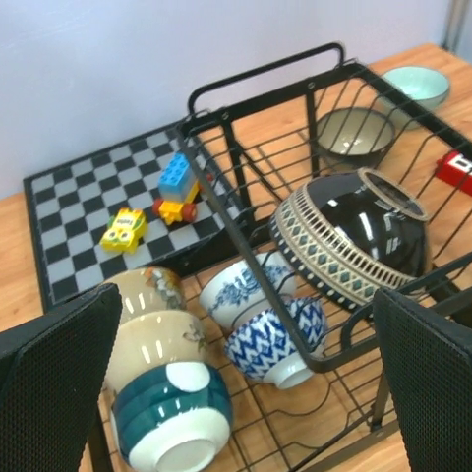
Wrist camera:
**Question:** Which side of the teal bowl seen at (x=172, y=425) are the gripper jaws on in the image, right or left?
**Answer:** right

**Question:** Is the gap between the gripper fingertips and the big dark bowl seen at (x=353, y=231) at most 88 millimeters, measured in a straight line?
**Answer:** no

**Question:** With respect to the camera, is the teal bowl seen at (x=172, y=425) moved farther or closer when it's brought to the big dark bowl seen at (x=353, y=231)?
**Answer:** closer

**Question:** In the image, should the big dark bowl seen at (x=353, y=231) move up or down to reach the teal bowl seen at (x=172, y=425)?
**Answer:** down

